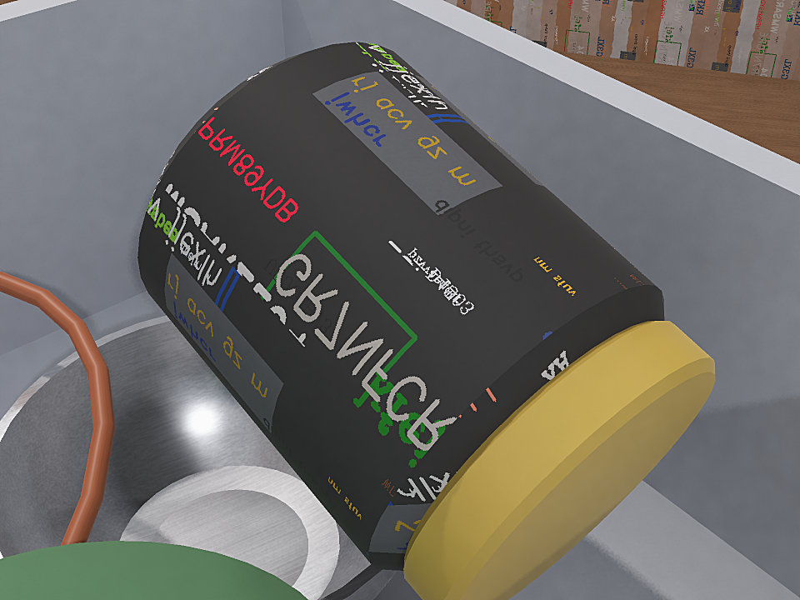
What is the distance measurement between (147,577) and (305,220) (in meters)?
0.09

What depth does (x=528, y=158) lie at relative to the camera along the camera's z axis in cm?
30.7

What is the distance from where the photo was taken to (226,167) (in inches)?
8.59

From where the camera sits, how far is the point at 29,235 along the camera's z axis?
0.36 metres

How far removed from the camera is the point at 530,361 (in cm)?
19.1

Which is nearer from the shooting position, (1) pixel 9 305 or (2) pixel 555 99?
(2) pixel 555 99

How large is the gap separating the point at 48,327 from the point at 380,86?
8.08 inches

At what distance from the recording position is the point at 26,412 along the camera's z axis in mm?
290

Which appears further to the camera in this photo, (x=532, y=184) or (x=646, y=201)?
(x=646, y=201)

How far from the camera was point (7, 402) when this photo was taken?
13.99 inches

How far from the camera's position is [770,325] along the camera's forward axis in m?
0.26

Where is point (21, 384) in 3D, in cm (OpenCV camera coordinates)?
(-13.0, 2.9, 36.2)

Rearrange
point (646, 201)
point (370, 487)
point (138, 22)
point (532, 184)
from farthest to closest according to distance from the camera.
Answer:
point (138, 22), point (646, 201), point (532, 184), point (370, 487)

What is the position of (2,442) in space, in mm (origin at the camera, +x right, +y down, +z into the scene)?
(-105, 38, 279)

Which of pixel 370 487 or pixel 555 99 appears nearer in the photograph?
pixel 370 487

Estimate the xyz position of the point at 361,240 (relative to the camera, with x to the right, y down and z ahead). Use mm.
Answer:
(-8, -12, 204)

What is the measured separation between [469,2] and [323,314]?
7.575ft

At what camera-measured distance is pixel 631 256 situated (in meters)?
0.29

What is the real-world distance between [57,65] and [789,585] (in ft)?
0.89

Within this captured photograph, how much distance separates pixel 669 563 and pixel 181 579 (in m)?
0.14

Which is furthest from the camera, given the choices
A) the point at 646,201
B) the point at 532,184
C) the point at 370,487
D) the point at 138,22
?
the point at 138,22

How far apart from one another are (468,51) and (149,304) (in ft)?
0.53

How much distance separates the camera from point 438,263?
0.656ft
